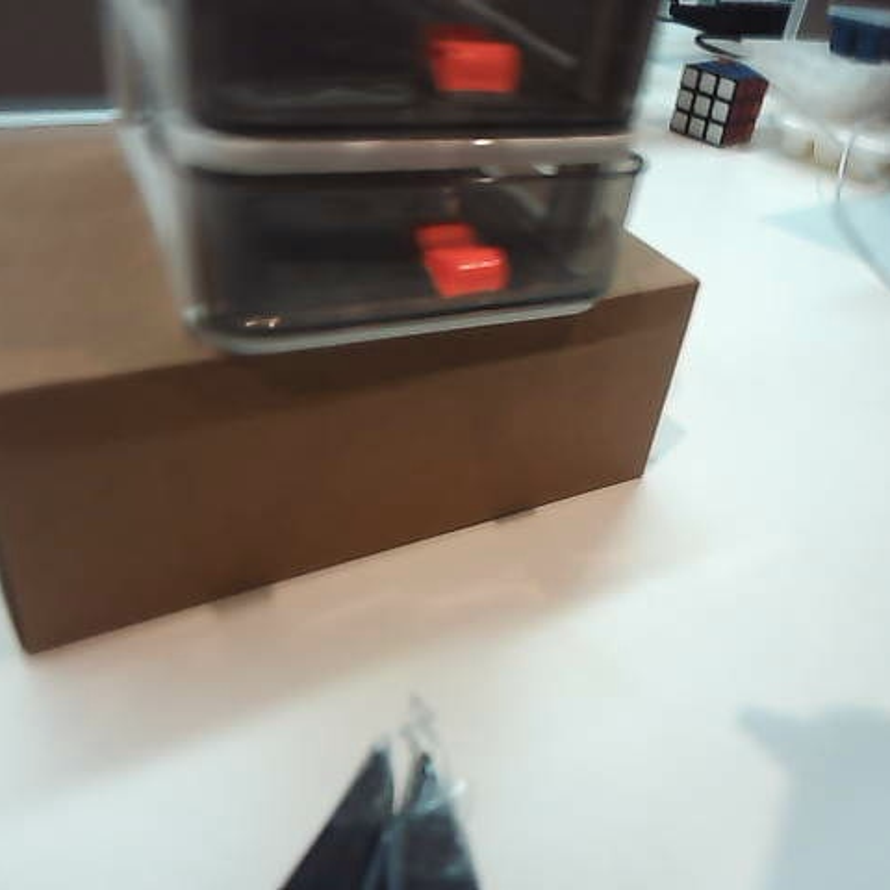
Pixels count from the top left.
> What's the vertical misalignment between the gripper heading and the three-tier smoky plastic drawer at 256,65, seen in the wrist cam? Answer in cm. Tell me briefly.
Around 6.2 cm up, I think.
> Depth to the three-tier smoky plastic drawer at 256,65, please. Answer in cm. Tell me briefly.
About 19.6 cm.
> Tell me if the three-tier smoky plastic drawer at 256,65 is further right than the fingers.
no
